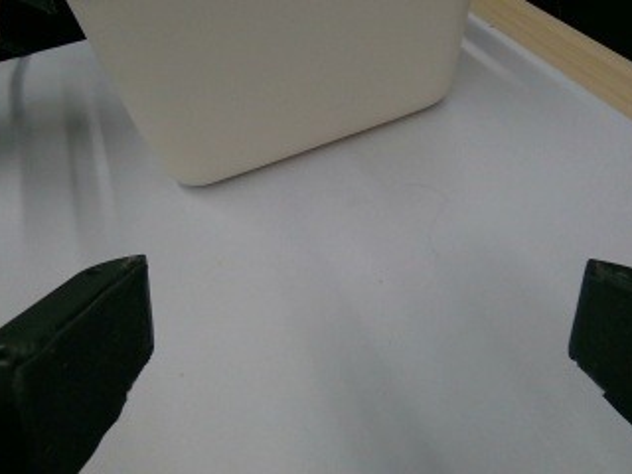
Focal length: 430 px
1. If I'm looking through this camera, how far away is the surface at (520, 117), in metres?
0.341 metres
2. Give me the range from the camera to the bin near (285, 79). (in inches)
10.6 inches
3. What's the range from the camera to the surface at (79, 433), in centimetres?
6.5 centimetres
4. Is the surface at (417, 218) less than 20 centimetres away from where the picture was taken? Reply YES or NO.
NO
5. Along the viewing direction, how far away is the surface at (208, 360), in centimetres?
24.0 centimetres
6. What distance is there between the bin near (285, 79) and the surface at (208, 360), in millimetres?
175 millimetres
